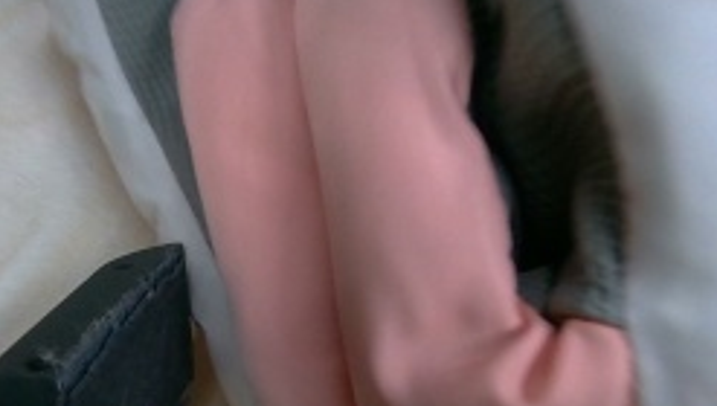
Q1. please estimate depth for the spot at (207, 108)
Answer in centimetres.
A1. Approx. 8.6 cm

Q2. The spot at (515, 100) and the spot at (76, 265): which one is nearer to the camera?
A2. The spot at (515, 100)

Q3. What's the extra depth of the spot at (21, 39) beyond the spot at (463, 404)? Answer in centimetres.
A3. Approx. 6.0 cm

Q4. Distance of the spot at (181, 253) from the lens? Answer in centimetres.
A4. Approx. 9.0 cm

Q5. Distance of the spot at (271, 230) from camera < 4.1 cm? Yes or no?
A5. No

Q6. What is the true 3D distance from the spot at (271, 230) to the spot at (181, 253)? Answer in centimetres.
A6. Approx. 1.7 cm

